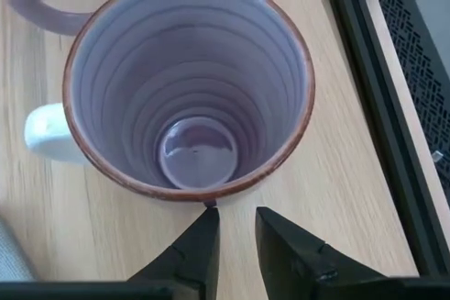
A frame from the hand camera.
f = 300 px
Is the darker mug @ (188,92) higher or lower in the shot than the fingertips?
higher
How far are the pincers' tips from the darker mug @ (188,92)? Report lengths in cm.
6.8 cm
